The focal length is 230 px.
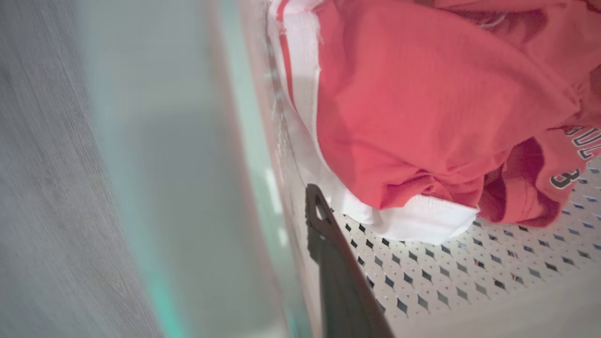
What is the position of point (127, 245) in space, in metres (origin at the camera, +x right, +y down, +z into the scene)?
(-0.318, 0.154, 0.417)

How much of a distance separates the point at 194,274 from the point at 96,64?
400 millimetres

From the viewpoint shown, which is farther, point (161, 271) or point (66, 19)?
point (161, 271)

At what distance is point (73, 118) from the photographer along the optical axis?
354 millimetres

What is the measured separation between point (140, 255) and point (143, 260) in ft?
0.039

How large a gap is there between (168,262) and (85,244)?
153 mm

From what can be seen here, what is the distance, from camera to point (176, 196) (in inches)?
15.77

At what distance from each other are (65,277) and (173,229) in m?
0.246

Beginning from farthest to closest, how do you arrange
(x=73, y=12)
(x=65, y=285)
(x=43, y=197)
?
(x=65, y=285) → (x=43, y=197) → (x=73, y=12)

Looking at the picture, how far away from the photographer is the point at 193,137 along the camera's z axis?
37.9 centimetres

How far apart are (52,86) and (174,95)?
19.0cm

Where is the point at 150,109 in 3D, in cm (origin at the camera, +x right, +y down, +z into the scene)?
(-23.7, -8.5, 36.2)

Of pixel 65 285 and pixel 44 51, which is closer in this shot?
pixel 44 51

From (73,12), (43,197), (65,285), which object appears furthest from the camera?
(65,285)

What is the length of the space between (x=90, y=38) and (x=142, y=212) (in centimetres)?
28.6

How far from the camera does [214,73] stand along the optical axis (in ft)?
1.173

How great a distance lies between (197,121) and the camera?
1.225ft

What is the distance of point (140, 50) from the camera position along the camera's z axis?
33.9cm

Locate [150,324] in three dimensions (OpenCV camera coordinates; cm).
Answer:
(-31.4, 34.3, 47.0)

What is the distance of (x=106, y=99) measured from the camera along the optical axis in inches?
13.87

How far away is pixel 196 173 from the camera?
1.295 ft

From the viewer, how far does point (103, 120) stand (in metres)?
0.360

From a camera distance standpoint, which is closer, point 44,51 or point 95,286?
point 44,51
